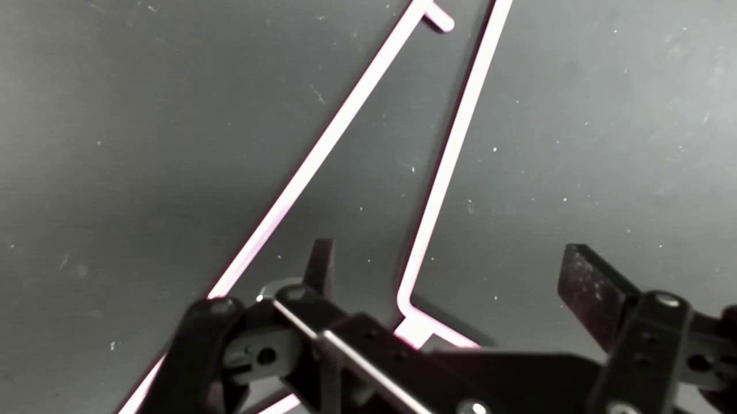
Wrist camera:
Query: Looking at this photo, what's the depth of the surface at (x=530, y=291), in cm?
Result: roughly 26 centimeters
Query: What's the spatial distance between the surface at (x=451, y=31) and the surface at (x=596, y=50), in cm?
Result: roughly 8 centimeters
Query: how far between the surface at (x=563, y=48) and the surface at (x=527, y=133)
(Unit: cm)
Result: roughly 4 centimeters
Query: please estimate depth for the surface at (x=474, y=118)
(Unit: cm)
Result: roughly 22 centimeters
